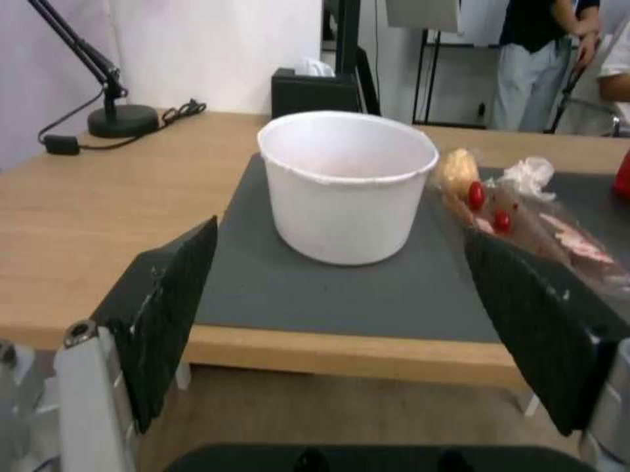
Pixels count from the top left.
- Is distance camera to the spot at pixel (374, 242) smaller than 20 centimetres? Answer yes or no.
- No
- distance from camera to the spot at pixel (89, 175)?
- 53.9 centimetres
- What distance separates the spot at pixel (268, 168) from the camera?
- 36.9 centimetres
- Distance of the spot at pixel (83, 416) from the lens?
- 6.0 centimetres
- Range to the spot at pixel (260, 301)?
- 33.5 centimetres
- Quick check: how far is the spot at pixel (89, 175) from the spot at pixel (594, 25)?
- 244.9 centimetres
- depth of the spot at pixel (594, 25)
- 177.8 centimetres
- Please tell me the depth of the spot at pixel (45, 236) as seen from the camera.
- 40.6 centimetres
